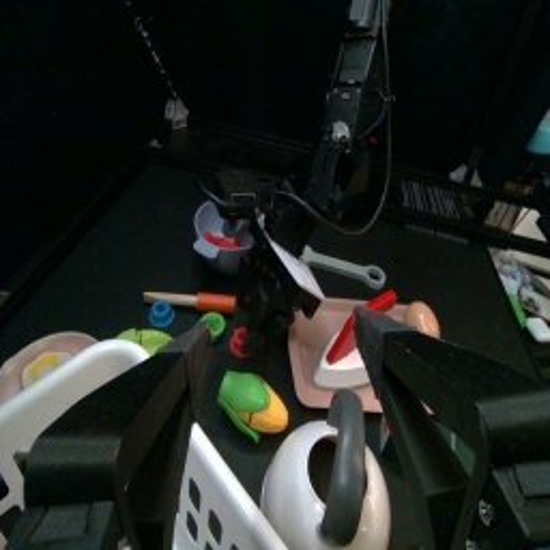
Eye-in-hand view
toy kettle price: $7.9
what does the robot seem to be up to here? sorting or picking up toy kitchen items
Tell me whether the white basket seen at <78, 381> is closer to the camera than the surface at <263, 54>. Return a boolean. True
So how far is the white basket seen at <78, 381> from the surface at <447, 127> in cm? 89.5cm.
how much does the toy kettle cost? the toy kettle costs $7.9.
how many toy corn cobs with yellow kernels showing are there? just one
What depth would a depth sensor at the camera report for the surface at <325, 50> in cm? 82.4cm.
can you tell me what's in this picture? a robot's gripper hovers over a dark table with toy food, a pink tray, a white kettle with a grey handle and a white basket, with another black robot arm reaching in.
